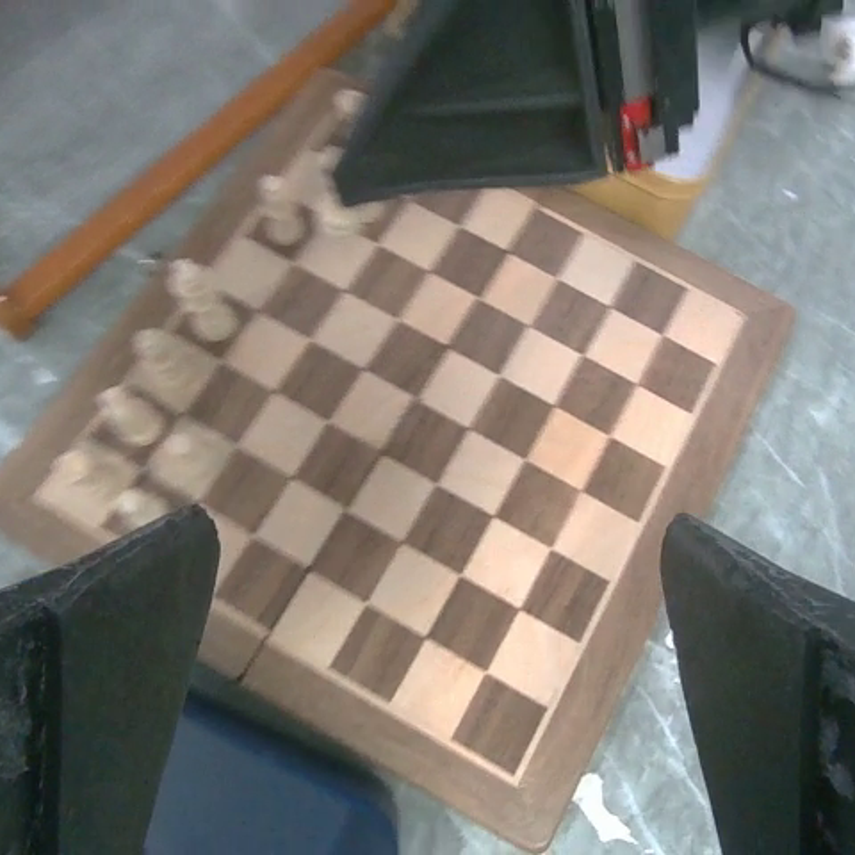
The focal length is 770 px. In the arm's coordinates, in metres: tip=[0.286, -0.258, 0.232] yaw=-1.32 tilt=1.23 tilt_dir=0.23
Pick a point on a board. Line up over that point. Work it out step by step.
Board: pixel (456, 419)
Going straight down, the gripper lands at: (425, 625)
Gap right in the picture ~ 0.013 m
Gap up in the picture ~ 0.095 m
Picture right, in the arm's axes = (cos(yaw), sin(yaw)) = (cos(-1.32), sin(-1.32)) = (0.248, -0.969)
Picture up, in the arm's axes = (-sin(yaw), cos(yaw)) = (0.969, 0.248)
Move = gap right * picture right + gap up * picture up = 0.013 * (0.248, -0.969) + 0.095 * (0.969, 0.248) = (0.095, 0.011) m
Target = tip + move = (0.286, -0.258) + (0.095, 0.011) = (0.381, -0.247) m
Length of the move = sqrt(0.095**2 + 0.011**2) = 0.096 m
Lined up already (within 0.02 m)? 0.096 >= 0.02, so no
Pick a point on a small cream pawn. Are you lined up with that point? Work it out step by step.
Small cream pawn: pixel (138, 423)
Going straight down, the gripper lands at: (425, 625)
Gap right in the picture ~ -0.127 m
Gap up in the picture ~ 0.081 m
Picture right, in the arm's axes = (cos(yaw), sin(yaw)) = (cos(-1.32), sin(-1.32)) = (0.248, -0.969)
Picture up, in the arm's axes = (-sin(yaw), cos(yaw)) = (0.969, 0.248)
Move = gap right * picture right + gap up * picture up = -0.127 * (0.248, -0.969) + 0.081 * (0.969, 0.248) = (0.047, 0.143) m
Target = tip + move = (0.286, -0.258) + (0.047, 0.143) = (0.333, -0.115) m
Length of the move = sqrt(0.047**2 + 0.143**2) = 0.151 m
Lined up (within 0.02 m)? 0.151 >= 0.02, so no
